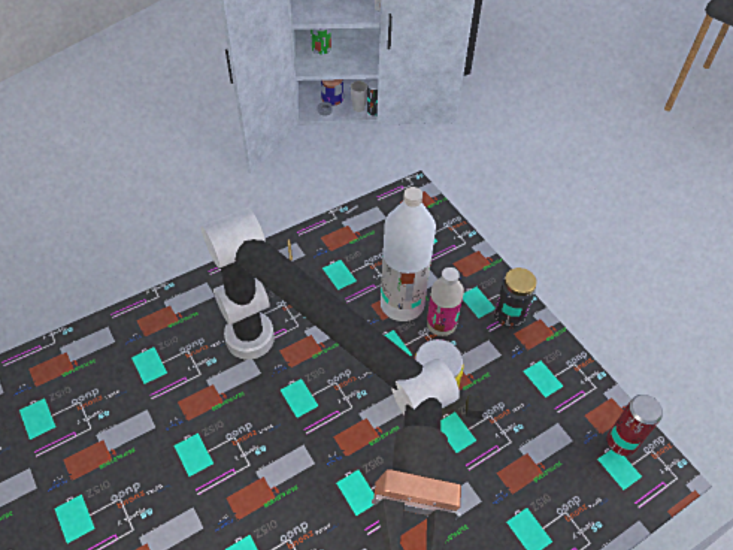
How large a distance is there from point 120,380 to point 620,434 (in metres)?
0.88

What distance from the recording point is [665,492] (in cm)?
115.5

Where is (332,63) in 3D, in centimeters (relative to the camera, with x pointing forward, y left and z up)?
(257.4, 12.7, 78.1)

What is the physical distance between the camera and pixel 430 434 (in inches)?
36.70

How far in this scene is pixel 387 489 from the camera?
882mm

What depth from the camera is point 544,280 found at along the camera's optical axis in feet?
7.47

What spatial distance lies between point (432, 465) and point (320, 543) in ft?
1.00

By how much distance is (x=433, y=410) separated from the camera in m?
0.97

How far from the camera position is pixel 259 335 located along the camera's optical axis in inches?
50.48

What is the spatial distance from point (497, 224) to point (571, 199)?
30.8cm

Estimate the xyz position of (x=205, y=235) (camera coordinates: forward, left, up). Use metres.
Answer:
(1.027, 0.236, 0.058)

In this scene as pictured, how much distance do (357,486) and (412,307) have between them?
1.137 feet

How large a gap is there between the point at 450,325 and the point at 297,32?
1.72 metres

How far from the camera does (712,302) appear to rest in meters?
2.23

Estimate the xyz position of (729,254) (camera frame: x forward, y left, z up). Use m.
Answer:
(2.354, -1.245, 0.069)

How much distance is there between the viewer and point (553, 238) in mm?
2385

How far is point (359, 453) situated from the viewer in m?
1.19

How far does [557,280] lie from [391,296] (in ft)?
3.73

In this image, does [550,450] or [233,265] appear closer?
[233,265]
